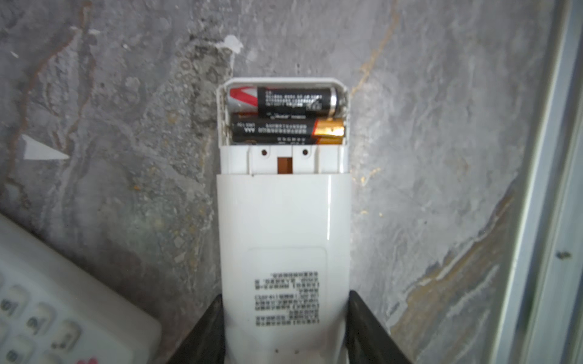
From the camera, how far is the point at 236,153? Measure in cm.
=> 8.0 cm
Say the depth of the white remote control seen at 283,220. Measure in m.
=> 0.080 m
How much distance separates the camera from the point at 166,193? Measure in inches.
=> 3.7 in
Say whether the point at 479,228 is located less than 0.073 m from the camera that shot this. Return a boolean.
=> false
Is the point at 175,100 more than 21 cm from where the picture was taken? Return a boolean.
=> false
